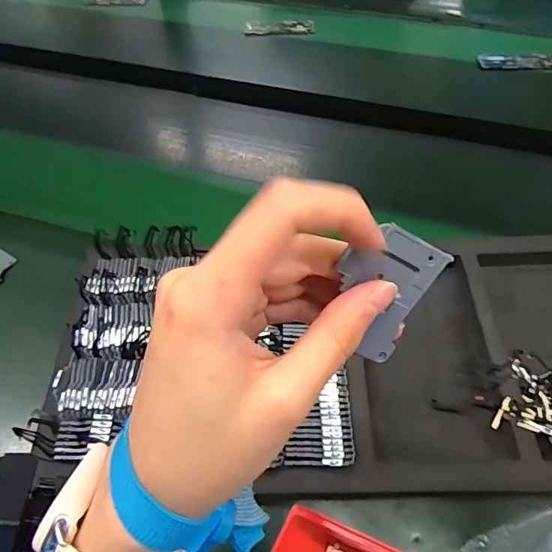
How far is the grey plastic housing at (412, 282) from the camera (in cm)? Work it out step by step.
Edge pixels: (428, 243), (356, 353)
Actual size ≈ 4.7 cm
Size in pixels = √((428 - 356)² + (353 - 243)²) = 131 px
Focal length ≈ 450 px
Distance from the camera = focal length × actual size / size in pixels = 450 × 4.7 / 131 = 16.1 cm
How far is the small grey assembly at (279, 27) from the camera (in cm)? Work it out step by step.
Edge pixels: (243, 29), (315, 28)
Actual size ≈ 12.9 cm
Size in pixels = √((315 - 243)² + (29 - 28)²) = 72 px
Distance from the camera = focal length × actual size / size in pixels = 450 × 12.9 / 72 = 80.6 cm
